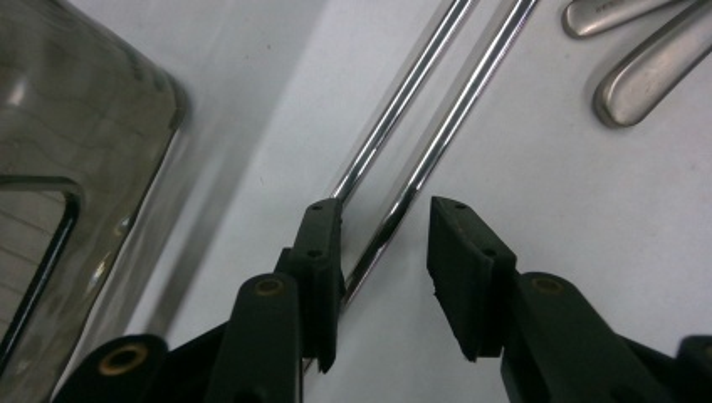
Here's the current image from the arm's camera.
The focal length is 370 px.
Give the depth of the point at (252, 69) relative to the camera. (Unit: cm) 12
How far is the point at (115, 41) from me, looking through this camera, in cm? 8
The point at (254, 101) is how far from the camera, in cm? 12
What's the distance to the point at (207, 71) from the camera position, in cm? 12
Measure how far the point at (571, 89) and the point at (252, 69) are from each other. (Unit: cm) 10
